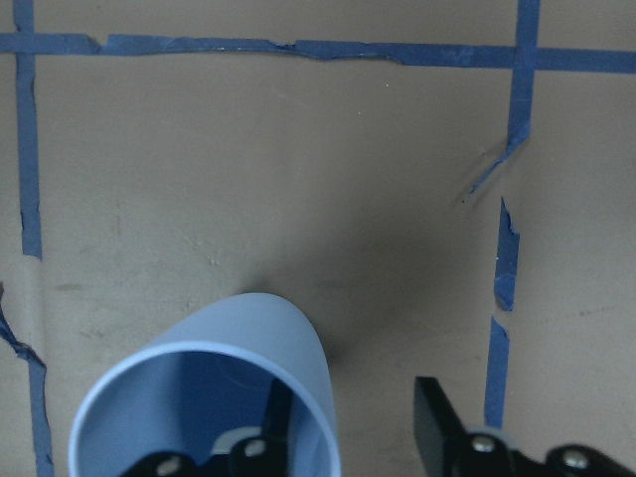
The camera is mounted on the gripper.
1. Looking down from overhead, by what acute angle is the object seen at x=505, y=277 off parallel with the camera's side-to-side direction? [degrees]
88 deg
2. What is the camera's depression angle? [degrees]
81 deg
